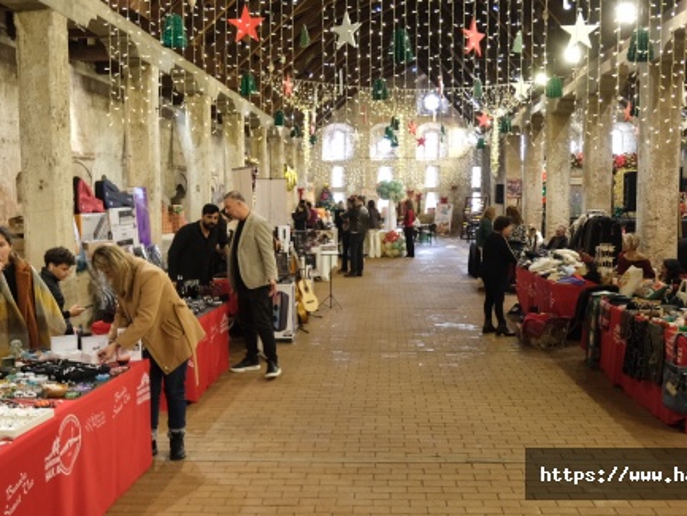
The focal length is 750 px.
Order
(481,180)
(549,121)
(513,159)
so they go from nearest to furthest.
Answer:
(549,121)
(513,159)
(481,180)

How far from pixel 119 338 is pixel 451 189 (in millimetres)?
28365

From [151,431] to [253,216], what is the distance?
7.64ft

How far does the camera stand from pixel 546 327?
297 inches

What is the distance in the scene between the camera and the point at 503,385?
20.2 ft

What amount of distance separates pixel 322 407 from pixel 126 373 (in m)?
1.94

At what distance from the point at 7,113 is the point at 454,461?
8.80m

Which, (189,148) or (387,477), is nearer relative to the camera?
(387,477)

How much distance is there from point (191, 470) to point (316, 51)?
18.9 meters

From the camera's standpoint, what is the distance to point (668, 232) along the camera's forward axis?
9584 mm

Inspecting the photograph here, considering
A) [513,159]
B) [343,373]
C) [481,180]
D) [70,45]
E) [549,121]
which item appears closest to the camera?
[343,373]

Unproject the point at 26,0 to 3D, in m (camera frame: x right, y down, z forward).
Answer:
(-3.14, -2.55, 7.65)

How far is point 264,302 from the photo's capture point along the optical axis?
6.31 metres

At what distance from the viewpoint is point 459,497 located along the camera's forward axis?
12.6ft

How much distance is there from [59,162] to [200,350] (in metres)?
3.23

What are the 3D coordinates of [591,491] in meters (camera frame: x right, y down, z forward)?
(1.31, 1.23, 3.90)

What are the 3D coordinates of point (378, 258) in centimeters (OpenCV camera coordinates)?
(88, 0, 1879)

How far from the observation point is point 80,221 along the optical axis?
745 centimetres

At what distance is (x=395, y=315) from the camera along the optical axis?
983 centimetres

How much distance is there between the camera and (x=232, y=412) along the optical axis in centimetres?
544

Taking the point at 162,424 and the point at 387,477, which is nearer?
the point at 387,477

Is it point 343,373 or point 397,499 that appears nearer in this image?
point 397,499

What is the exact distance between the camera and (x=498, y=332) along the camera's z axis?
8.33 metres
